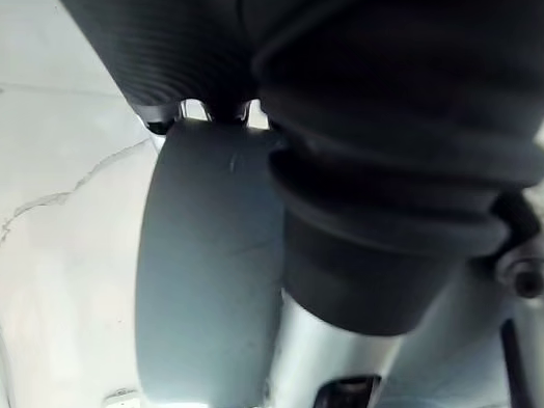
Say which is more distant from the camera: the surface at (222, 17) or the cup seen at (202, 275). cup seen at (202, 275)
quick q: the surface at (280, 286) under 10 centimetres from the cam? yes
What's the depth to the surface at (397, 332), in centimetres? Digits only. 6.8
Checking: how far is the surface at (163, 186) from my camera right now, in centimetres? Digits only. 9.0
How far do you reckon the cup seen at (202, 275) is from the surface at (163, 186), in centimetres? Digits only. 2.8
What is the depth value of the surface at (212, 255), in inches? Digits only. 3.4
